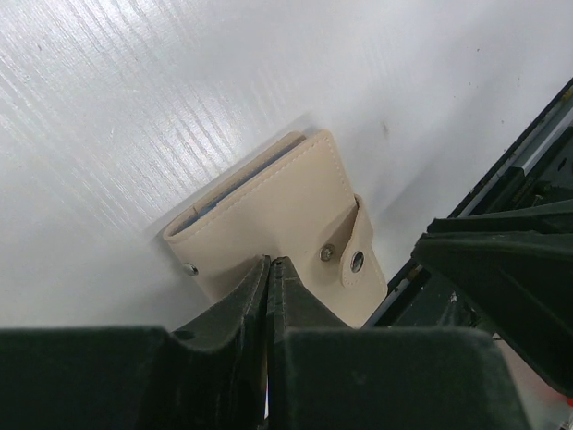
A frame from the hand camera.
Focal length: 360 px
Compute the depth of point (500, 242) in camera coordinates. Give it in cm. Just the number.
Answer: 14.2
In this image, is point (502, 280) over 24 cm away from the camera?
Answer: no
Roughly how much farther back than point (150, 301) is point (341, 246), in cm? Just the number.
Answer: 3.3
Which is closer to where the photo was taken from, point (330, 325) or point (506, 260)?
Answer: point (330, 325)
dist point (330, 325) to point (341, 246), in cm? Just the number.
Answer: 9.5
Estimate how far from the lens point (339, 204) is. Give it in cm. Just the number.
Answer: 16.6
